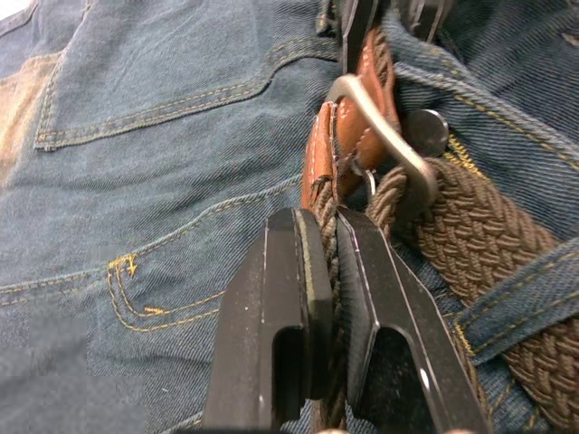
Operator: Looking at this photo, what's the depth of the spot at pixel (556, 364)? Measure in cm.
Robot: The spot at pixel (556, 364) has a depth from the camera of 7.3 cm.
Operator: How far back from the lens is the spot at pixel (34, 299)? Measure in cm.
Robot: The spot at pixel (34, 299) lies at roughly 17.2 cm from the camera.
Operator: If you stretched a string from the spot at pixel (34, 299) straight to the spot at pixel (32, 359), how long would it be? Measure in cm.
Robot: Straight-line distance, the spot at pixel (34, 299) to the spot at pixel (32, 359): 2.8 cm.
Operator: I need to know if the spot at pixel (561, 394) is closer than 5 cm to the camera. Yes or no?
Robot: No
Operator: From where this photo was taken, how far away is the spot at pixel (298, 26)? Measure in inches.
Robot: From the viewpoint of this photo, the spot at pixel (298, 26) is 5.8 in away.
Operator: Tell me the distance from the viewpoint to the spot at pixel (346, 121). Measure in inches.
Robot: The z-distance from the camera to the spot at pixel (346, 121) is 3.6 in.
